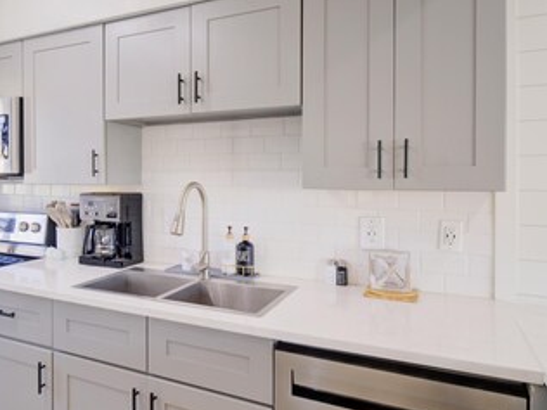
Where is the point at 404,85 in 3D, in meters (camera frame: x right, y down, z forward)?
(0.44, -0.43, 1.74)

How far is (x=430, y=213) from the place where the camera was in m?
2.04

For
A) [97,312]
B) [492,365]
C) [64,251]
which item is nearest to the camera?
[492,365]

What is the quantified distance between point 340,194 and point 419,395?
37.4 inches

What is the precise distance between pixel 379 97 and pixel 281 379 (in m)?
1.06

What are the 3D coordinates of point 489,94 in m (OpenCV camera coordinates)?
(0.69, -0.37, 1.67)

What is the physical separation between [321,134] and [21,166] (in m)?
1.65

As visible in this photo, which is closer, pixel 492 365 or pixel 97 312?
pixel 492 365

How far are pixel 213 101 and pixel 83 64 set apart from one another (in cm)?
78

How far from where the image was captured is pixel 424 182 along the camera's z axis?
1741 mm

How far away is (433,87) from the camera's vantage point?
5.64 feet

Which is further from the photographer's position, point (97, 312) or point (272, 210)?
point (272, 210)

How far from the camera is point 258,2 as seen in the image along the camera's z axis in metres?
1.85

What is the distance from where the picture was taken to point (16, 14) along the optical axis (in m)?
2.22

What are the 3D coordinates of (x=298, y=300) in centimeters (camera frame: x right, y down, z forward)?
(8, 37, 183)

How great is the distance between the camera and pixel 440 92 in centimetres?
172

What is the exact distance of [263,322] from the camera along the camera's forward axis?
1524mm

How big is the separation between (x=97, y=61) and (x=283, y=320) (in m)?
1.54

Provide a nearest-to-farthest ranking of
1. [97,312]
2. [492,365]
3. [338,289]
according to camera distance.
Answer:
[492,365] → [97,312] → [338,289]

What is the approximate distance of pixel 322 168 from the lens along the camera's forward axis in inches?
72.2

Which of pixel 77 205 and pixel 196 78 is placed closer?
pixel 196 78

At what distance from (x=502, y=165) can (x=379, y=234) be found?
0.57 meters

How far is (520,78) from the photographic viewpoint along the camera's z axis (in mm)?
1897
